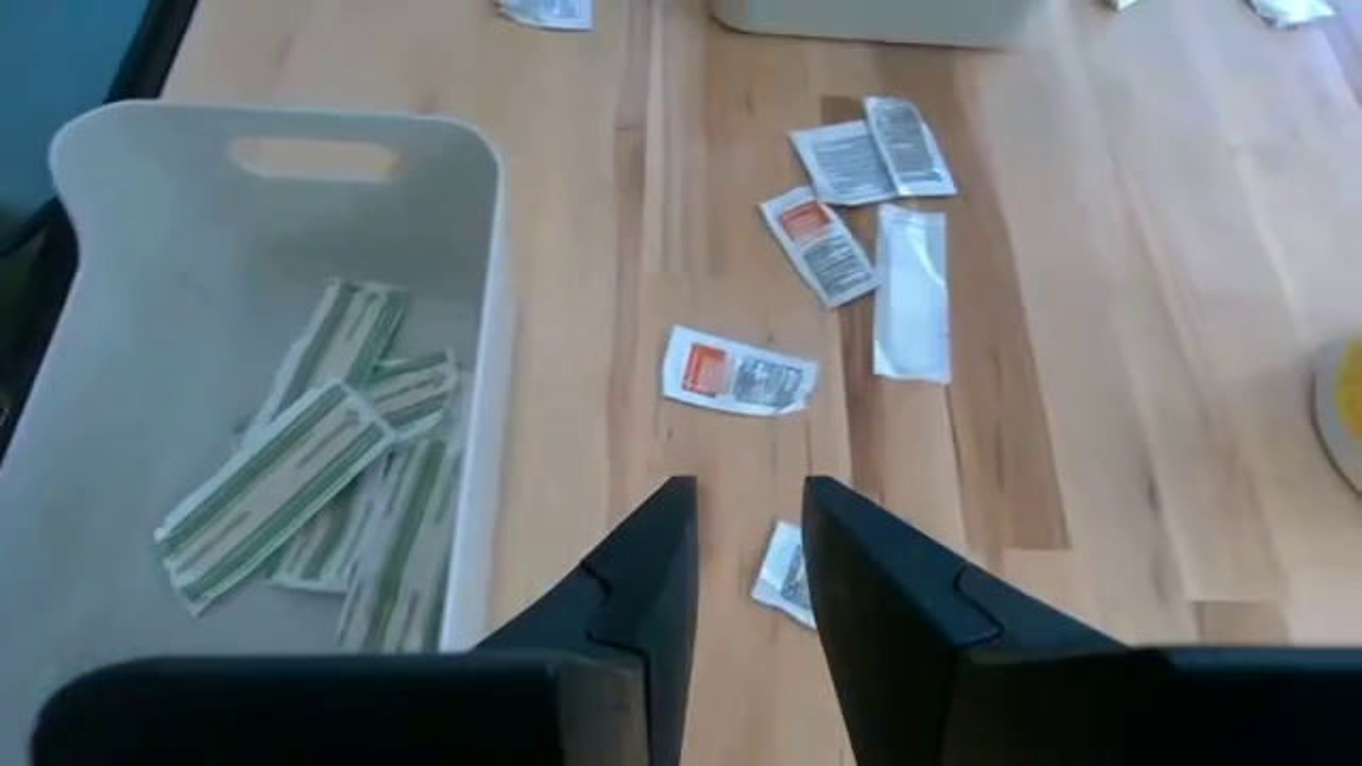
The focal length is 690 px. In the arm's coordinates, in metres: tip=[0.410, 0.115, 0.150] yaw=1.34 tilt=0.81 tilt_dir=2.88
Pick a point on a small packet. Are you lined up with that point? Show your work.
Small packet: at (782, 575)
Going straight down, the gripper lands at: (708, 619)
Offset right in the picture ≈ 0.028 m
Offset up in the picture ≈ 0.016 m
Picture right, in the arm's axes = (cos(yaw), sin(yaw)) = (cos(1.34), sin(1.34)) = (0.229, 0.973)
Picture up, in the arm's axes = (-sin(yaw), cos(yaw)) = (-0.973, 0.229)
Move = offset right × picture right + offset up × picture up = 0.028 × (0.229, 0.973) + 0.016 × (-0.973, 0.229) = (-0.009, 0.031) m
Target = tip + move = (0.410, 0.115) + (-0.009, 0.031) = (0.401, 0.146) m
Distance to move = √((-0.009)² + 0.031²) = 0.032 m
Lined up (within 0.02 m)? 0.032 ≥ 0.02, so no
